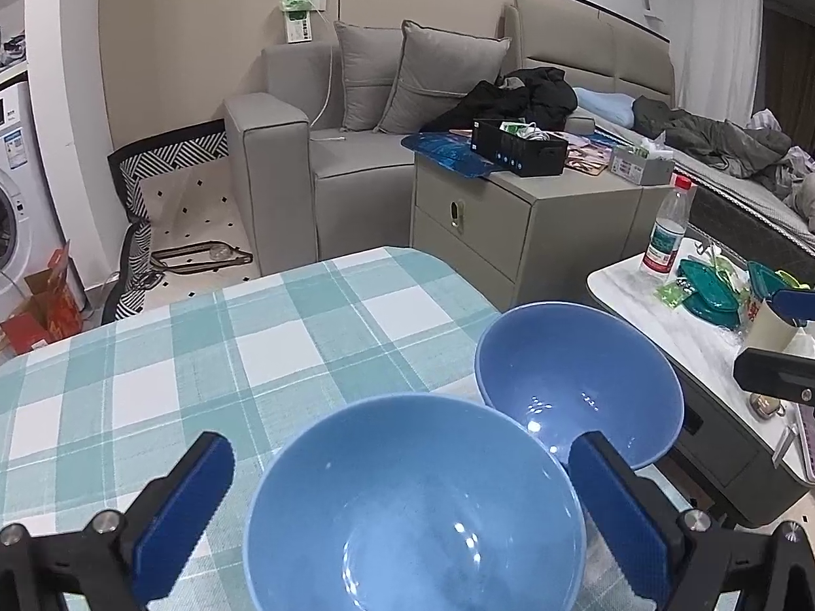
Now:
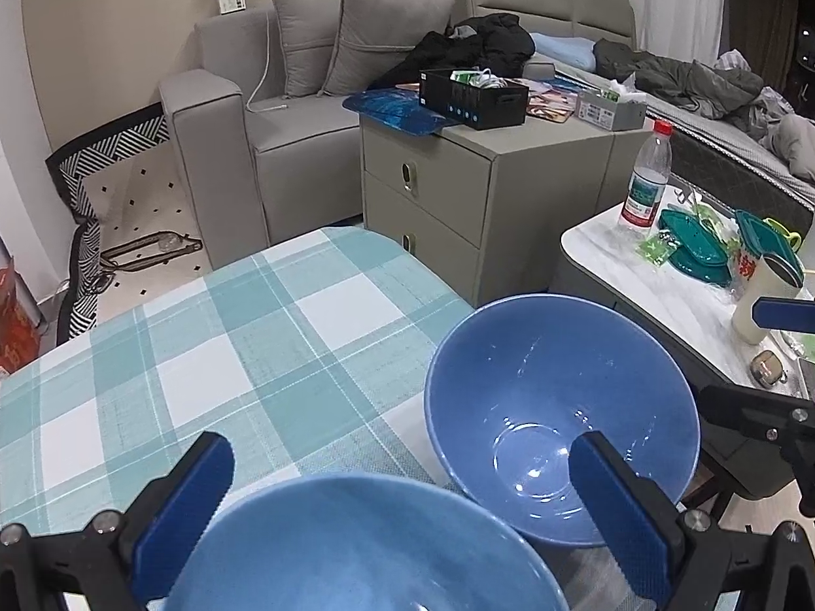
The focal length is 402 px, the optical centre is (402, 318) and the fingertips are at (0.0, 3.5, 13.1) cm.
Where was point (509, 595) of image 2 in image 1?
[540, 518]
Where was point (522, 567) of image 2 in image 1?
[556, 492]
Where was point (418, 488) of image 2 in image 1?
[469, 408]
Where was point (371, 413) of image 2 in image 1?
[422, 389]
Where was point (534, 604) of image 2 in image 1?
[561, 528]
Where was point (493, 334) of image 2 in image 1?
[527, 329]
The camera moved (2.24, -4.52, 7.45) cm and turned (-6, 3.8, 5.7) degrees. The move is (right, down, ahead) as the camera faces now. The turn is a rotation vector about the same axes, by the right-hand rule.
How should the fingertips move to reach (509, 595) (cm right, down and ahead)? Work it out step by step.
Same point in image 1: (540, 518)
Lens distortion: too large to triangulate
Estimated depth ≈ 13.9 cm
Right of the camera ≈ 4.7 cm
Down from the camera ≈ 12.0 cm
Offset = (right, down, depth) - fingertips = (4.7, 12.0, 13.9) - (0.0, 3.5, 13.1) = (4.7, 8.5, 0.8) cm
Would closing now pinch that exact spot? no
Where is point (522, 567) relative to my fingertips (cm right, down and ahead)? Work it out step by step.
Same point in image 1: (556, 492)
Lens distortion: too large to triangulate
Estimated depth ≈ 13.2 cm
Right of the camera ≈ 4.8 cm
Down from the camera ≈ 9.9 cm
Offset = (right, down, depth) - fingertips = (4.8, 9.9, 13.2) - (0.0, 3.5, 13.1) = (4.8, 6.4, 0.1) cm
Would closing now pinch that exact spot? no
